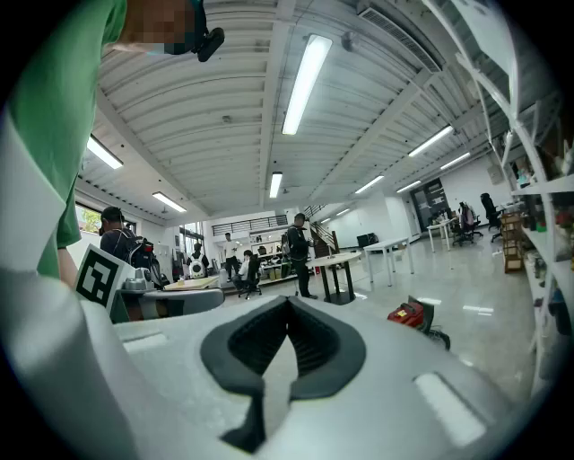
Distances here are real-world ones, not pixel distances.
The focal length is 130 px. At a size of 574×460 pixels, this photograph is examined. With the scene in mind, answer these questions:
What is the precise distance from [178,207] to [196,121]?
7.020 ft

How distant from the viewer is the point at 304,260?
2.335 m

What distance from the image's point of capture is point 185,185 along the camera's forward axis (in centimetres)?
263.6

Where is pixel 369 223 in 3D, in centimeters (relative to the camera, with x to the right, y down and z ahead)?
(353.2, -30.8, 543.0)

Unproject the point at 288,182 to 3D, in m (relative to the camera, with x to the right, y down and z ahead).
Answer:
(0.003, -1.360, 3.773)

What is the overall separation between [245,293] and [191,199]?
299.1 centimetres

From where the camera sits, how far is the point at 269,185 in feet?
11.765

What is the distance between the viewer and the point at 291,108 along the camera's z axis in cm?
121.6

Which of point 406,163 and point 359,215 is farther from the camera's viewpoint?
point 359,215

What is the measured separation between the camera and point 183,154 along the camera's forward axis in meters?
1.797

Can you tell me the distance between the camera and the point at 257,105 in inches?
55.04

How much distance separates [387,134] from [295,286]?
436.6 cm

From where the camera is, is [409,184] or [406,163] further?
[409,184]

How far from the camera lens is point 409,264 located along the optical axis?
2.724m

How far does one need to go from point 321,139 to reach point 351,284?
2.673 metres

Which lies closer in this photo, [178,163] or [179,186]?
[178,163]

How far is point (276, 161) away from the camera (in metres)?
2.710

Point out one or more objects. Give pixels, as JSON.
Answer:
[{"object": "vacuum cleaner", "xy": [412, 314]}]
